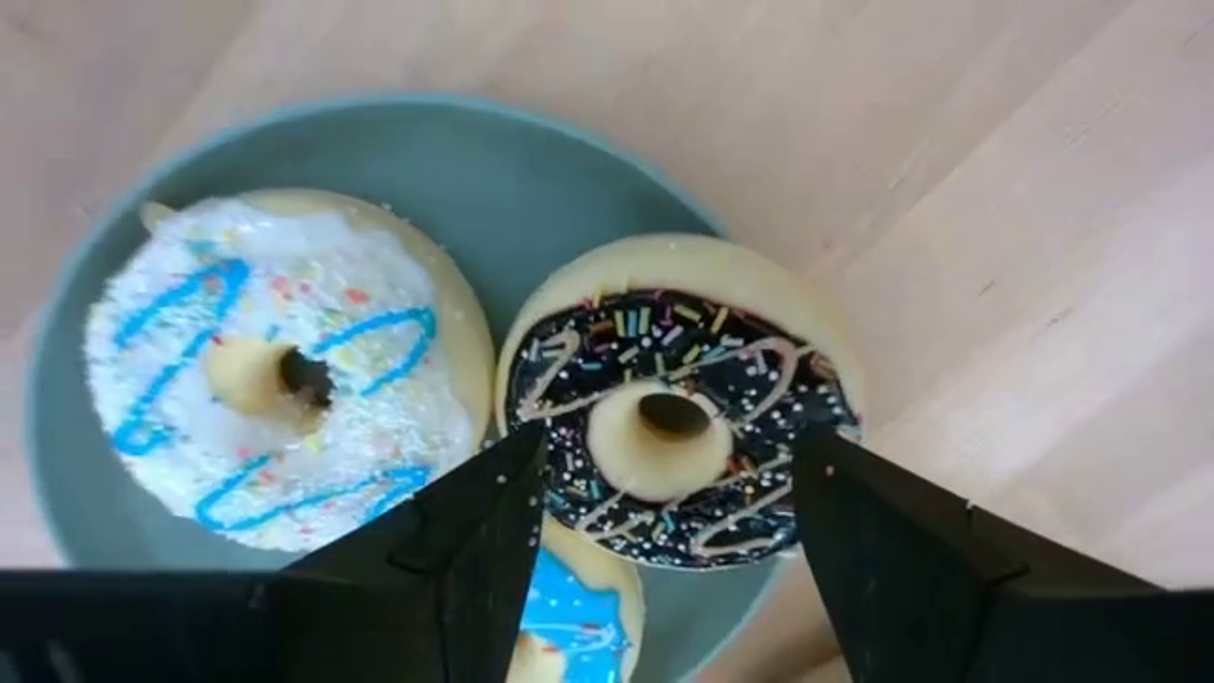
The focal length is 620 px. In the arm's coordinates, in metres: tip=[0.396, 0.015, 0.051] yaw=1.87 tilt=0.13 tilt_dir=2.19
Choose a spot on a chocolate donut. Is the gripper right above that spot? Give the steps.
Chocolate donut: at (668, 427)
Going straight down, the gripper lands at: (651, 413)
Offset right in the picture: about 0.004 m
Offset up in the picture: about -0.004 m
Picture right, in the arm's axes = (cos(yaw), sin(yaw)) = (cos(1.87), sin(1.87)) = (-0.295, 0.956)
Picture up, in the arm's axes = (-sin(yaw), cos(yaw)) = (-0.956, -0.295)
Move = offset right * picture right + offset up * picture up = 0.004 * (-0.295, 0.956) + (-0.004) * (-0.956, -0.295) = (0.003, 0.005) m
Goal = tip + move = (0.396, 0.015) + (0.003, 0.005) = (0.399, 0.020) m
Distance to move = sqrt(0.003^2 + 0.005^2) = 0.006 m
Lined up (within 0.02 m)? 0.006 < 0.02, so yes
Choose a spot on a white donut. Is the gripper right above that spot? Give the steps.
White donut: at (285, 370)
Going straight down, the gripper lands at: (651, 413)
Offset right in the picture: about -0.078 m
Offset up in the picture: about 0.006 m
Picture right, in the arm's axes = (cos(yaw), sin(yaw)) = (cos(1.87), sin(1.87)) = (-0.295, 0.956)
Picture up, in the arm's axes = (-sin(yaw), cos(yaw)) = (-0.956, -0.295)
Move = offset right * picture right + offset up * picture up = -0.078 * (-0.295, 0.956) + 0.006 * (-0.956, -0.295) = (0.017, -0.076) m
Goal = tip + move = (0.396, 0.015) + (0.017, -0.076) = (0.413, -0.061) m
Distance to move = sqrt(0.017^2 + (-0.076)^2) = 0.078 m
Lined up (within 0.02 m)? 0.078 >= 0.02, so no
